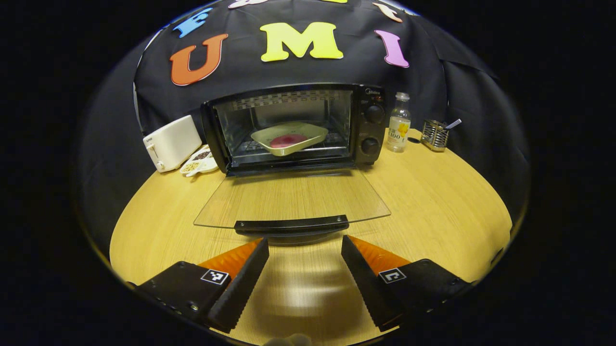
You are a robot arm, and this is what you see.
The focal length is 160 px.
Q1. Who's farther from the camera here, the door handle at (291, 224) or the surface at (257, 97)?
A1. The surface at (257, 97)

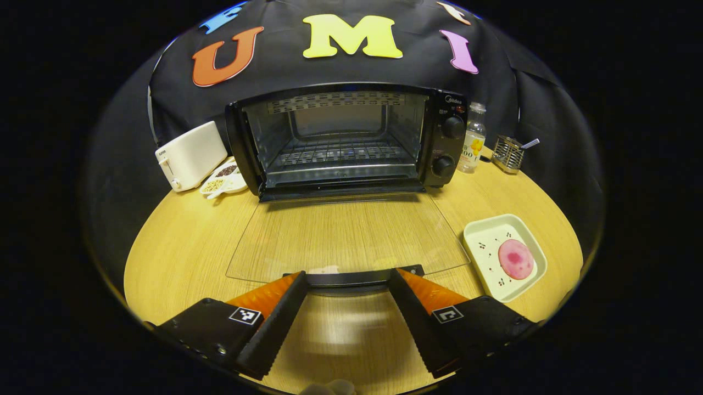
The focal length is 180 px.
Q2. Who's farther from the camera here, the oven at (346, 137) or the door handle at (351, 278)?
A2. The oven

